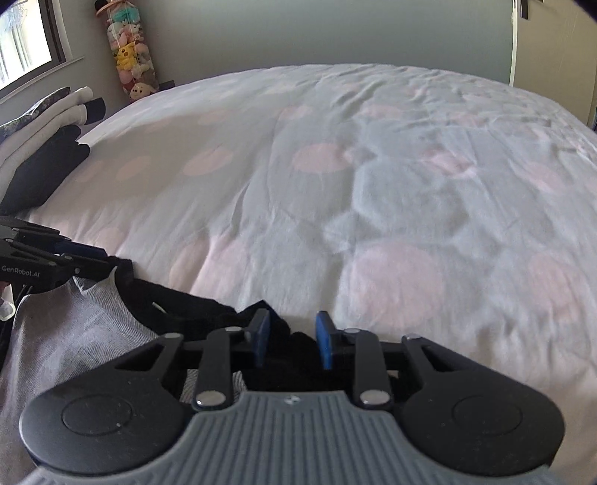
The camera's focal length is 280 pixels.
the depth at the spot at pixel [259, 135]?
377 millimetres
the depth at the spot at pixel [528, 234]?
191 millimetres
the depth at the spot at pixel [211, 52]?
1427 millimetres
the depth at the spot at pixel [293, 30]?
1241 millimetres
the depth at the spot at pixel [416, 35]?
1074 millimetres
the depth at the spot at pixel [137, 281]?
187 millimetres
